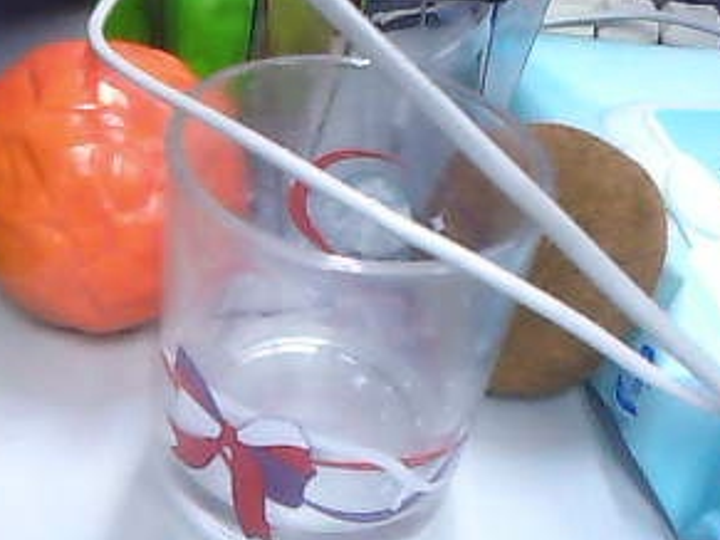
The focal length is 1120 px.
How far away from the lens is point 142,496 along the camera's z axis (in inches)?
10.42

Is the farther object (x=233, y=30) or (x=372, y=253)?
(x=233, y=30)

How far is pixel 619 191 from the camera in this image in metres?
0.28

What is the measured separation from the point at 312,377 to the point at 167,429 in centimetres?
5.3

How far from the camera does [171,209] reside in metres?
0.22

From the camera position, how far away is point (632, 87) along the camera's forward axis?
35.4 centimetres

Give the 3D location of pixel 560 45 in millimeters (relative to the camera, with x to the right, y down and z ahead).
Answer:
(66, -75, 377)

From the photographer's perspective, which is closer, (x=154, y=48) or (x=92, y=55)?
(x=92, y=55)

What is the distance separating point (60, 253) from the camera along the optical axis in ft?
0.89

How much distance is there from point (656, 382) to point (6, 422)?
0.506 ft

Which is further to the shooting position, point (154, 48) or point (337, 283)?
point (154, 48)

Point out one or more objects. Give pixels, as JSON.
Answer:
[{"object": "drinking glass", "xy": [322, 333]}]

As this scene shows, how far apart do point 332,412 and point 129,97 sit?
99mm

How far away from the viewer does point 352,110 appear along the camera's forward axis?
10.35 inches

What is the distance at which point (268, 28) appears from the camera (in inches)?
12.05

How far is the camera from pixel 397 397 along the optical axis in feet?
0.74

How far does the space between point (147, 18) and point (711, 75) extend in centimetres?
18.0

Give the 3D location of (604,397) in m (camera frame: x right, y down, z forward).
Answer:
(0.063, 0.033, 0.299)
